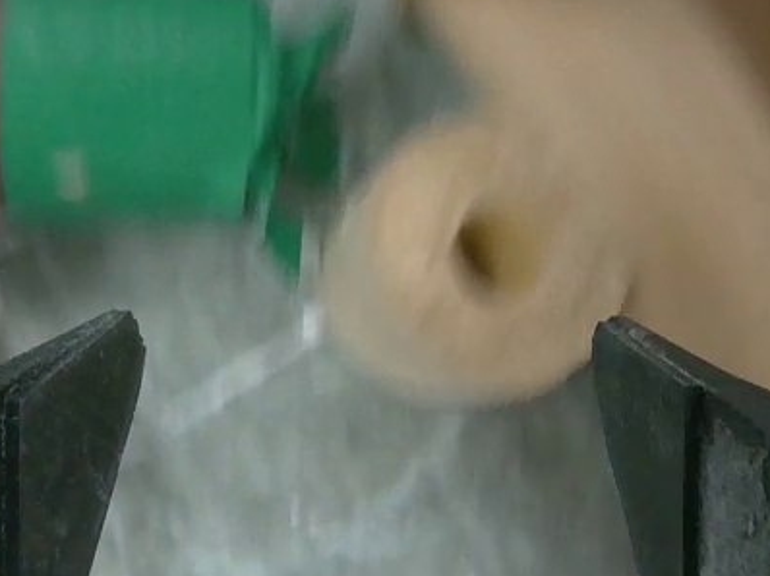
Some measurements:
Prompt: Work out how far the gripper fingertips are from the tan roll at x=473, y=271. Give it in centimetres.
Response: approx. 15.9 cm

